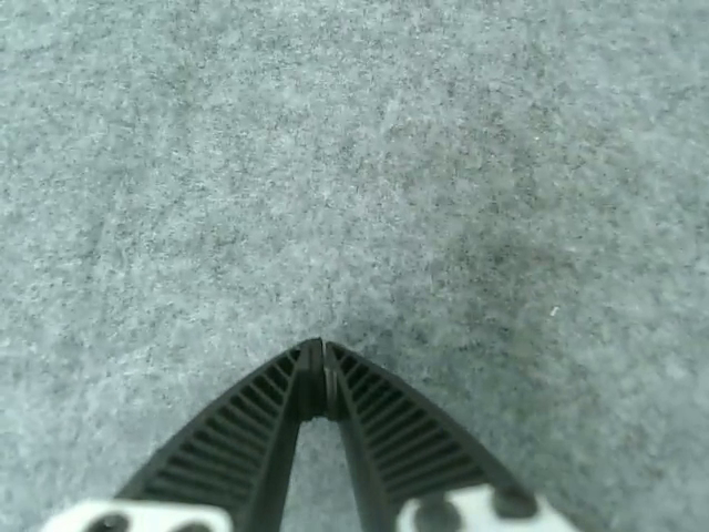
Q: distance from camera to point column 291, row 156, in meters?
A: The camera is 0.175 meters from point column 291, row 156.
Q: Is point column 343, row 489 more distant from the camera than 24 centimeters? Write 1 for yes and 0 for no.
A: 0
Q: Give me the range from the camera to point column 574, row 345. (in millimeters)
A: Looks like 159 millimeters.
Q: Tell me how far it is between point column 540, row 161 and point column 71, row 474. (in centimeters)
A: approx 17.9 centimeters
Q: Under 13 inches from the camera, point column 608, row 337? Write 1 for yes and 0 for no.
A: 1
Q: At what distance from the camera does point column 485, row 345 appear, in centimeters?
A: 15.9 centimeters or so.
